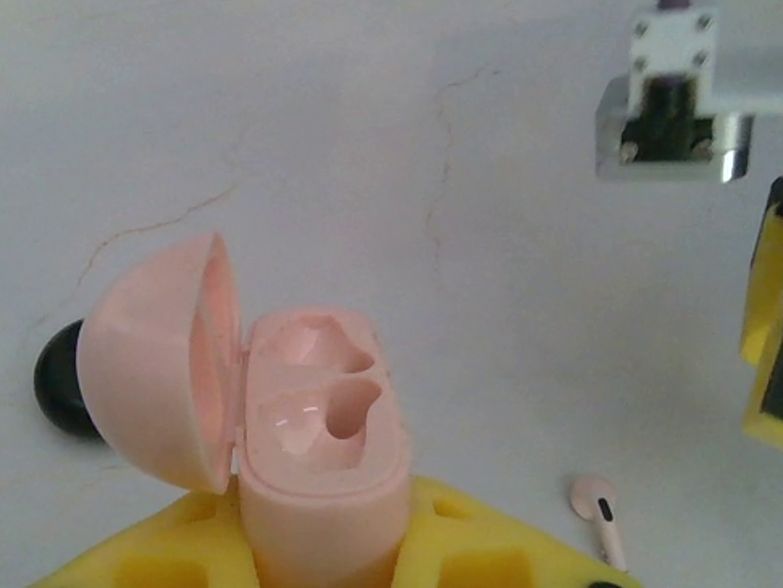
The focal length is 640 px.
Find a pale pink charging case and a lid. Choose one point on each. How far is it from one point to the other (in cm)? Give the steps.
Pale pink charging case: at (302, 398), depth ≈ 8.2 cm
Lid: at (159, 344), depth ≈ 6.7 cm
Gap across the image ≈ 1.7 cm
Depth gap = 8.2 - 6.7 = 1.5 cm
Total distance = √(gap across the image² + depth gap²) = √(1.7² + 1.5²) = 2.3 cm
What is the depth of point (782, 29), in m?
0.557
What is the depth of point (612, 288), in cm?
30.5
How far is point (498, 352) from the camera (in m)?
0.270
